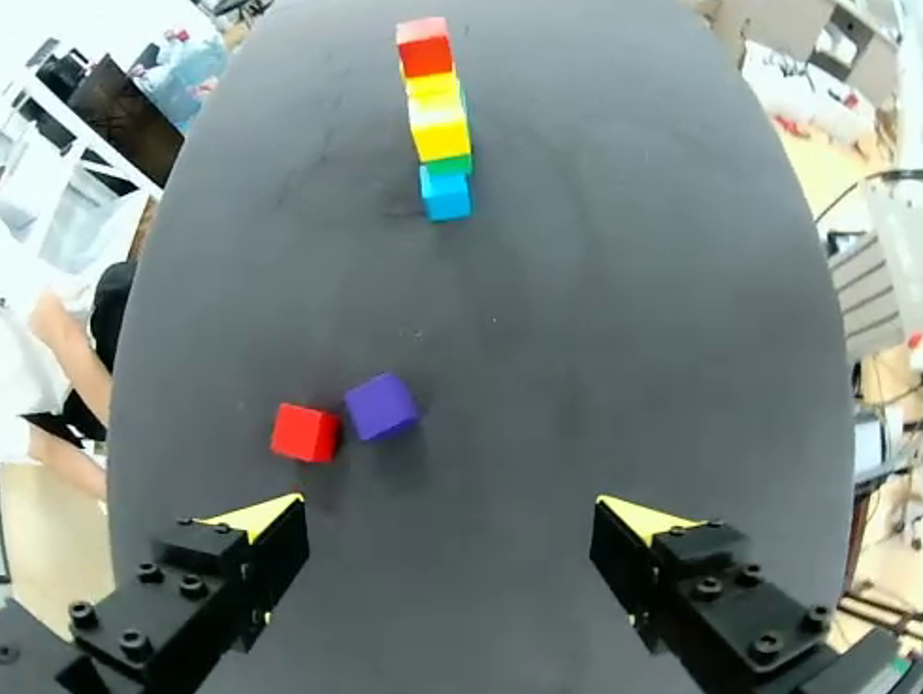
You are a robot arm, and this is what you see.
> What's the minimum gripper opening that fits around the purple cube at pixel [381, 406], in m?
About 0.037 m, judging by the image.
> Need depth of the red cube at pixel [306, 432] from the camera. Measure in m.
0.226 m from the camera.
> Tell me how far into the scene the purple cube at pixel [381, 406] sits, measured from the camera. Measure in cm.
I'd estimate 22.2 cm.
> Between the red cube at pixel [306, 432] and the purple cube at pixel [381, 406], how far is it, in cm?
Straight line: 5.1 cm.
